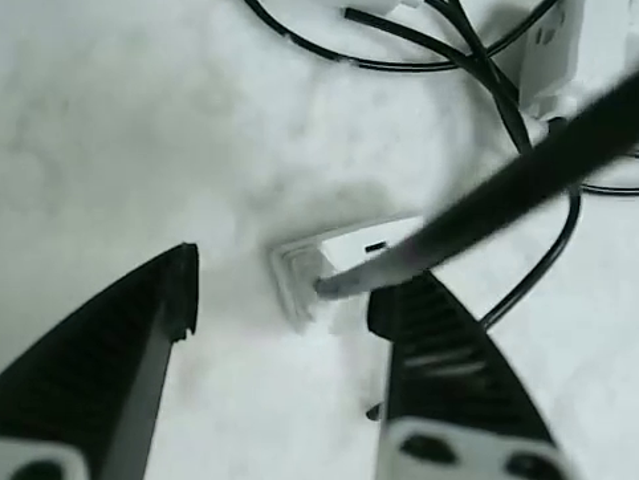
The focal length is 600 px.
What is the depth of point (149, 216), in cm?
20.1
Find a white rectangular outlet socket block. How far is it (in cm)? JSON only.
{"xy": [574, 56], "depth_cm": 19.6}
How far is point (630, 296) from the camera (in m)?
0.22
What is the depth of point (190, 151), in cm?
20.8
